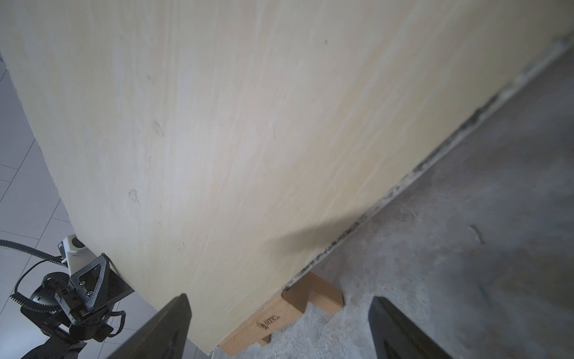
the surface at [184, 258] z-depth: 18.4cm
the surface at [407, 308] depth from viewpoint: 11.7cm
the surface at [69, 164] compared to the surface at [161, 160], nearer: the surface at [161, 160]
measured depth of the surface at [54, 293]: 36.3cm
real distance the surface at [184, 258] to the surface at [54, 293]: 38.6cm
